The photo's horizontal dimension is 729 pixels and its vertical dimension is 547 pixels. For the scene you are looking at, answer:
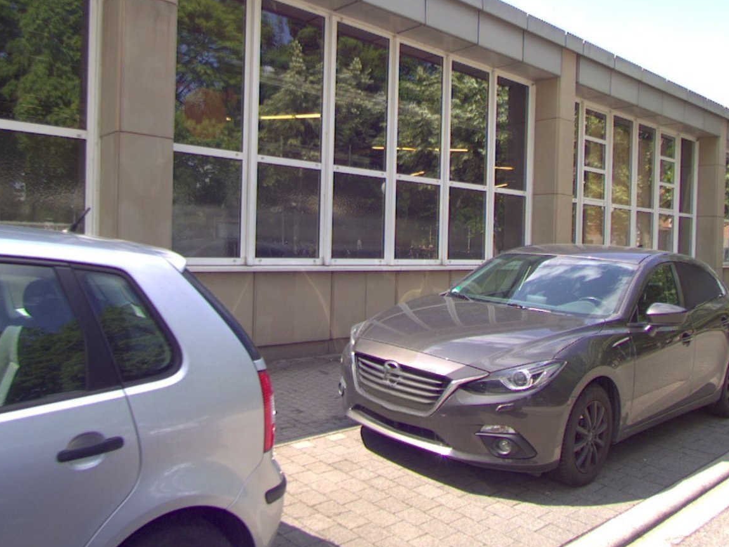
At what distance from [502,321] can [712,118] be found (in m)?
14.0

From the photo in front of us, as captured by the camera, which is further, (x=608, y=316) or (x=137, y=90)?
(x=137, y=90)

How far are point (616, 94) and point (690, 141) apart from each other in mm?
5415

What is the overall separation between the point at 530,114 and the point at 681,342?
6807 mm

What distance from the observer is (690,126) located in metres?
15.8

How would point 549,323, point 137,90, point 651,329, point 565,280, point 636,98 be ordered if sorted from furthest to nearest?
point 636,98 → point 565,280 → point 137,90 → point 651,329 → point 549,323

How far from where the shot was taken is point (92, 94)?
227 inches

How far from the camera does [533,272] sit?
6.23m

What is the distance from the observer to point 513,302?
16.0 feet

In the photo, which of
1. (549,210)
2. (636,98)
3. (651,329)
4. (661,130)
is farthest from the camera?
(661,130)

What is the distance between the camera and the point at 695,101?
47.9 feet

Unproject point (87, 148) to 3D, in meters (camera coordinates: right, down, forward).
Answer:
(-2.65, -1.15, 5.78)

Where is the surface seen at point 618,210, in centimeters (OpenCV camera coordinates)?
(531, -128, 1372)

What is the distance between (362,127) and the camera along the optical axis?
25344 millimetres

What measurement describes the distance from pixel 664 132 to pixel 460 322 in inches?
500

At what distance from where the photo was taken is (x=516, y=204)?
37.1ft

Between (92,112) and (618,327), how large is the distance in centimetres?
486

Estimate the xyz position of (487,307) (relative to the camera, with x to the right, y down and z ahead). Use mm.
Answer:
(863, 228, 4589)

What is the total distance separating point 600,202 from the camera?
12855 millimetres

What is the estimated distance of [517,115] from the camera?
11.5 metres

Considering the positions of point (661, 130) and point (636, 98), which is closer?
point (636, 98)

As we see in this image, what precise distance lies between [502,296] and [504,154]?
8.13m

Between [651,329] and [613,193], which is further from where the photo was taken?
[613,193]
